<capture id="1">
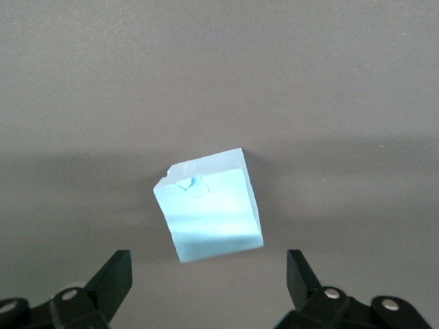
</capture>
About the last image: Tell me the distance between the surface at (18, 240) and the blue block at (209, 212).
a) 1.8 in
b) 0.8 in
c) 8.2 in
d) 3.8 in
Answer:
c
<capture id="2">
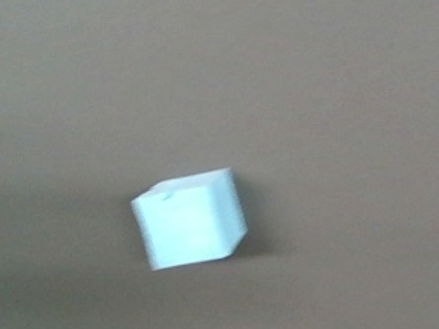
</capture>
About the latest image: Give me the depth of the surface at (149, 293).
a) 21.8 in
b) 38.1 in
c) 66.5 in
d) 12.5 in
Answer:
a
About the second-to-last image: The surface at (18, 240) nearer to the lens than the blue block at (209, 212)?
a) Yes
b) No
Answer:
b
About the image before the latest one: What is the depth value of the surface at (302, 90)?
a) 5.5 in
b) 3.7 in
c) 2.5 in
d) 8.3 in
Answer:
d
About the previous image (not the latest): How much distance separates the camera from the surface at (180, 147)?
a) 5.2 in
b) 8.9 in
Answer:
b
